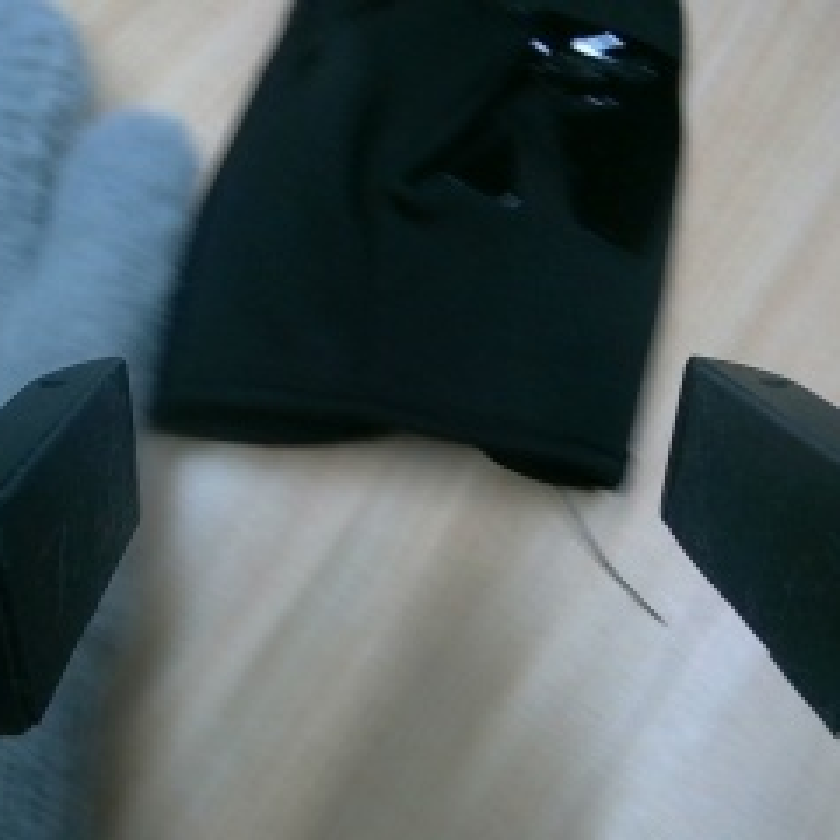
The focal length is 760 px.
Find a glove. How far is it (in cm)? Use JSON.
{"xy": [421, 271], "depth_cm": 15.4}
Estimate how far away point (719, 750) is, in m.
0.13
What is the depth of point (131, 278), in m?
0.15
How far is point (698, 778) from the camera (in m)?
0.12
